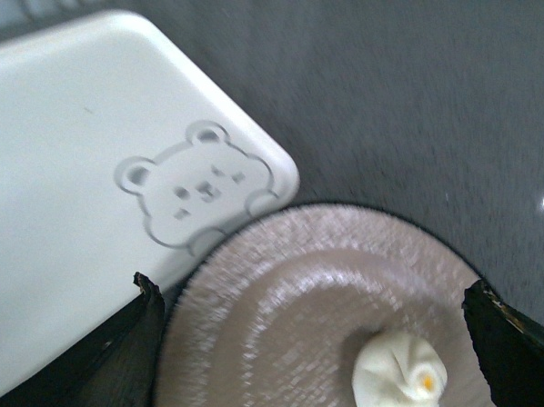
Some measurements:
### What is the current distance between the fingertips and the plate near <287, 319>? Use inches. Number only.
4.9

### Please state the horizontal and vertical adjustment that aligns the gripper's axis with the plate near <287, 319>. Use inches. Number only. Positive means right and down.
-0.1, 3.6

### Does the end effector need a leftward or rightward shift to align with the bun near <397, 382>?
right

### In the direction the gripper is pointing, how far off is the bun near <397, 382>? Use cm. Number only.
5.1

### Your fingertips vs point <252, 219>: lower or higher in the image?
lower

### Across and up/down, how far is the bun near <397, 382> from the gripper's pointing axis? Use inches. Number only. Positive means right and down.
2.3, 4.2

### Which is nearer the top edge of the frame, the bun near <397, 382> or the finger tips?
the finger tips

